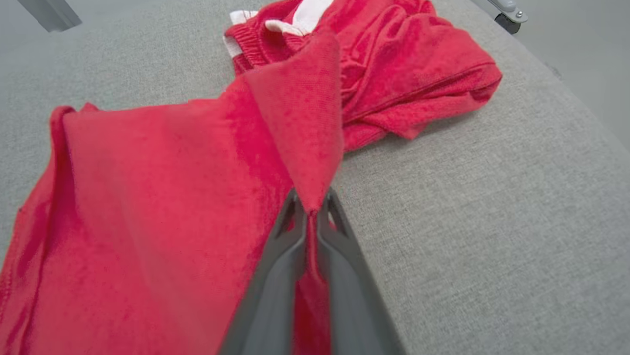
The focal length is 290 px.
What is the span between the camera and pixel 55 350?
14.4 cm

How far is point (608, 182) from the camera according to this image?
17.2 centimetres

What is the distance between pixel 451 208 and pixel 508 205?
3.3cm

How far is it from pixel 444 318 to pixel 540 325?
45mm

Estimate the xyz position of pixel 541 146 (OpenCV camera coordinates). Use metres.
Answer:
(0.141, -0.019, 0.183)

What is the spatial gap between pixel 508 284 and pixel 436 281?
0.036m

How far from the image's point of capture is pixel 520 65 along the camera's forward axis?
213mm

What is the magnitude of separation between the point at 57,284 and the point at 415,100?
9.60 inches

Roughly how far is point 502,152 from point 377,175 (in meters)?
0.080

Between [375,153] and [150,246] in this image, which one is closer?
[150,246]

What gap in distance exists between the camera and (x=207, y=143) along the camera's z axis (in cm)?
17.0

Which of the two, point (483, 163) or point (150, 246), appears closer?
point (150, 246)

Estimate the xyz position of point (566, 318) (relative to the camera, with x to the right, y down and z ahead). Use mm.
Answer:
(123, 69, 144)

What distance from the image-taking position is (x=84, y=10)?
20.85 inches

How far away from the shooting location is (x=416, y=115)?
18.2cm

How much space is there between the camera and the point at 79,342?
0.483 feet

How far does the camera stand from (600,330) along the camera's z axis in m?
0.141

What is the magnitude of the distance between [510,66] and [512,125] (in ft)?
0.177

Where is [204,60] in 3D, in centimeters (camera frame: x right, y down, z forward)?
(-8.9, -9.6, 22.8)

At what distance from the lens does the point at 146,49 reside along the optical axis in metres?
0.239
